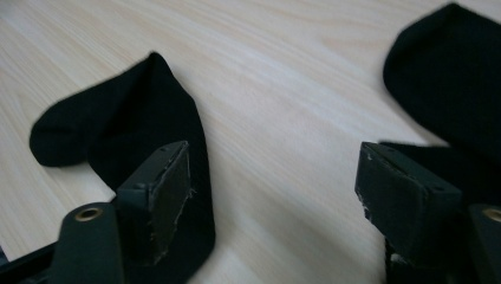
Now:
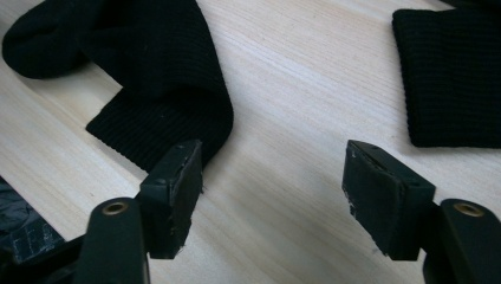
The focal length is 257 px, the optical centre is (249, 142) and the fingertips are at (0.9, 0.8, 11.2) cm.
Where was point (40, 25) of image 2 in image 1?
[61, 125]
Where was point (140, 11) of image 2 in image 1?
[147, 115]
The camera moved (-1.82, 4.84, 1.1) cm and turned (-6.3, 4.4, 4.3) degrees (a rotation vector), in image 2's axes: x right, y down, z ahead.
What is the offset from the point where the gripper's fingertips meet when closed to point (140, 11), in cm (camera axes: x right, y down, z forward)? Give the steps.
In image 1: (147, 115)
Lens distortion: small
Corrected for the turn = (147, 115) rotated by (6.3, -4.4, -4.3) degrees = (119, 93)
Shift in y = 93 − 11 = 82 px
Pixels from centre = 93 − 142 = -49 px
Depth = (focal length × move down − pixels from centre × move ahead) / shift = (257 × 4.84 − (-49) × 1.1) / 82 = (1243.88 − (-53.9)) / 82 = 1297.78 / 82 = 15.8 cm
Right of the camera = (x − centre x) × depth / focal length = (140 − 249) × 15.8 / 257 = -6.7 cm
Down from the camera = (y − centre y) × depth / focal length = (11 − 142) × 15.8 / 257 = -8.1 cm
Offset = (right, down, depth) − fingertips = (-6.7, -8.1, 15.8) − (0.9, 0.8, 11.2) = (-7.6, -8.9, 4.6) cm
Between the fingers? no
